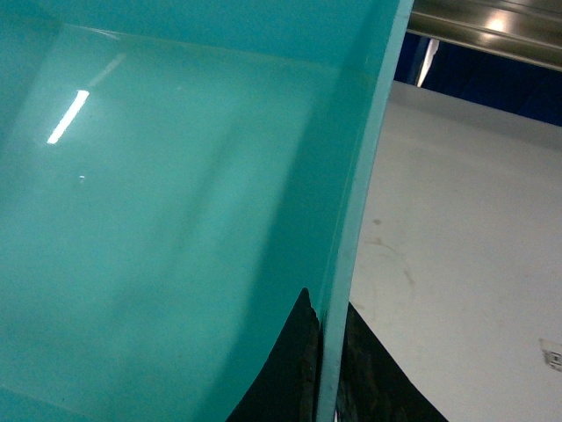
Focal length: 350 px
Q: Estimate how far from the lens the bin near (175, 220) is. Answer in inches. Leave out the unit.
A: 7.7
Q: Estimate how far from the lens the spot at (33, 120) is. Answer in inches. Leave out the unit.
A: 8.9
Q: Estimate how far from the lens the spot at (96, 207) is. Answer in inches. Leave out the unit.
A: 8.0
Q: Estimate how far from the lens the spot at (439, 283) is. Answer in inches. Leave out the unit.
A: 11.0
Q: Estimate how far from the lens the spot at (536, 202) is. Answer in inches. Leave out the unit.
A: 12.4
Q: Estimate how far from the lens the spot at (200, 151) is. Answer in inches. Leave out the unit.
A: 8.2
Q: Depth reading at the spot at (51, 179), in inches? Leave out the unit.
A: 8.3
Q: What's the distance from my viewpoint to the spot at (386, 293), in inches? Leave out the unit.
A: 10.9
